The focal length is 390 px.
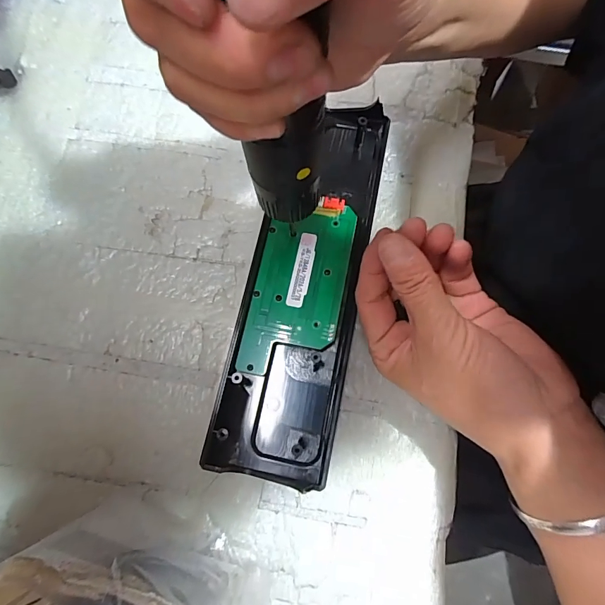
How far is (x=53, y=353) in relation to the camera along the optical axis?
24.4 centimetres

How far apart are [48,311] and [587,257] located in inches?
13.52

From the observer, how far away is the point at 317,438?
0.748 feet

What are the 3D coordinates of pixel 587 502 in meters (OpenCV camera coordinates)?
(0.124, 0.087, 0.170)

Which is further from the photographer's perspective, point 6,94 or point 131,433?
point 6,94

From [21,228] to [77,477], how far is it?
0.167 m

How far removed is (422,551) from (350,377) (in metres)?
0.100

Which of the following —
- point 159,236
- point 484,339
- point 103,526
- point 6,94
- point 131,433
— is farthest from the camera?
point 6,94

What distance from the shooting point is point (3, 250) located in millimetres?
261

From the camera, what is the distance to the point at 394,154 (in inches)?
10.93

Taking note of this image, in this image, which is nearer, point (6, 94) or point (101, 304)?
point (101, 304)

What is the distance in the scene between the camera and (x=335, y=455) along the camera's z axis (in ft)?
0.747

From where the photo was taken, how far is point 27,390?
0.784 feet

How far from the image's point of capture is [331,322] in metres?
0.237

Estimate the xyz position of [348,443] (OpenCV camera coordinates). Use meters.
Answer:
(0.027, 0.083, 0.230)

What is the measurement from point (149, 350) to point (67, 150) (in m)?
0.161

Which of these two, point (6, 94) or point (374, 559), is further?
point (6, 94)

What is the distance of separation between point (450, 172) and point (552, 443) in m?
0.187

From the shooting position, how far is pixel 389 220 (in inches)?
10.45

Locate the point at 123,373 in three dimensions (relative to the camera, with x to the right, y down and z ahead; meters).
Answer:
(-0.109, 0.043, 0.240)

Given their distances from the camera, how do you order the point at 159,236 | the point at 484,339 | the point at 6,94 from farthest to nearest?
the point at 6,94 → the point at 159,236 → the point at 484,339

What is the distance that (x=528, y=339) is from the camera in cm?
19.3

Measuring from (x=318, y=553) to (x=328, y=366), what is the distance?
0.334 ft
